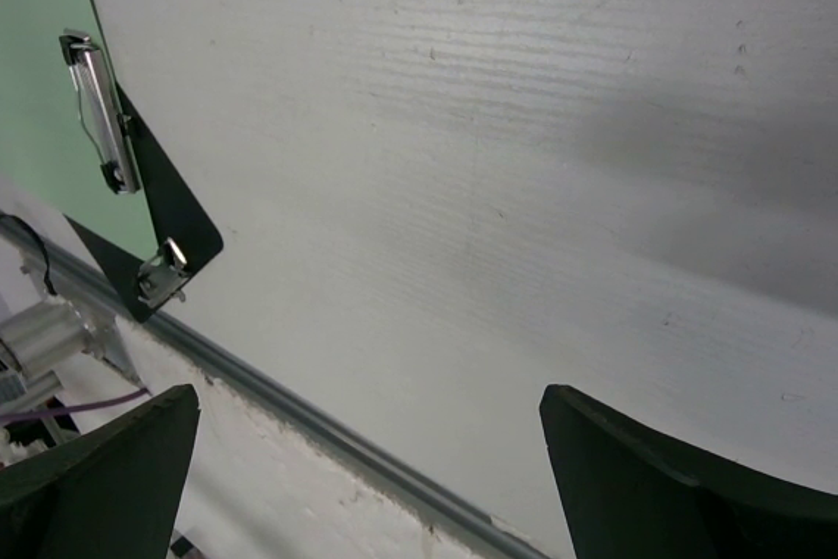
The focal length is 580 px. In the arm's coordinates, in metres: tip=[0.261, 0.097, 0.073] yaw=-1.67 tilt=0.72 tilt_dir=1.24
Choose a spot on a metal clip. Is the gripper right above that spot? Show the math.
Metal clip: pixel (91, 77)
Where the gripper would land: (532, 251)
Gap right in the image ≈ -0.268 m
Gap up in the image ≈ 0.010 m
Image right, in the arm's axes = (cos(yaw), sin(yaw)) = (cos(-1.67), sin(-1.67)) = (-0.099, -0.995)
Image up, in the arm's axes = (-sin(yaw), cos(yaw)) = (0.995, -0.099)
Move = gap right · image right + gap up · image up = -0.268 · (-0.099, -0.995) + 0.010 · (0.995, -0.099) = (0.036, 0.266) m
Goal = tip + move = (0.261, 0.097) + (0.036, 0.266) = (0.297, 0.363) m
Length of the move = √(0.036² + 0.266²) = 0.268 m
Lined up (within 0.02 m)? 0.268 ≥ 0.02, so no
